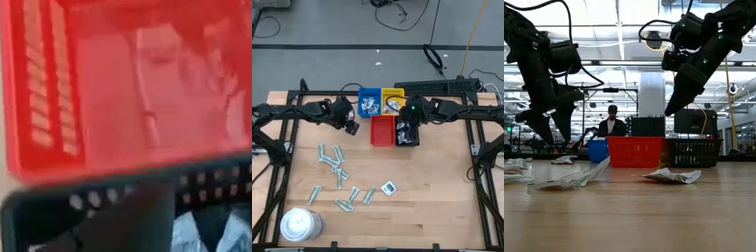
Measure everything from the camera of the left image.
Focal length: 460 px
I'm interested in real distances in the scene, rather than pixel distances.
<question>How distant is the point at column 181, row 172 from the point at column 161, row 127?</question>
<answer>Approximately 60 mm.</answer>
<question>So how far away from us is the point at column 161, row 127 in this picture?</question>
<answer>Approximately 222 mm.</answer>
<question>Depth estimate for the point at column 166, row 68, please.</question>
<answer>Approximately 229 mm.</answer>
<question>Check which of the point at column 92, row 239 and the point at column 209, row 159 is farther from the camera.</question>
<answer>The point at column 209, row 159.</answer>
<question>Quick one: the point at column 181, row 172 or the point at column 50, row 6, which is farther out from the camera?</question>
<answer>The point at column 50, row 6.</answer>
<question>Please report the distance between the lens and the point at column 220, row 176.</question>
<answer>Approximately 176 mm.</answer>
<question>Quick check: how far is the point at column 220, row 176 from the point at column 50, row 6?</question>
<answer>Approximately 114 mm.</answer>
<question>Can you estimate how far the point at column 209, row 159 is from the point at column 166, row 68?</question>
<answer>Approximately 80 mm.</answer>
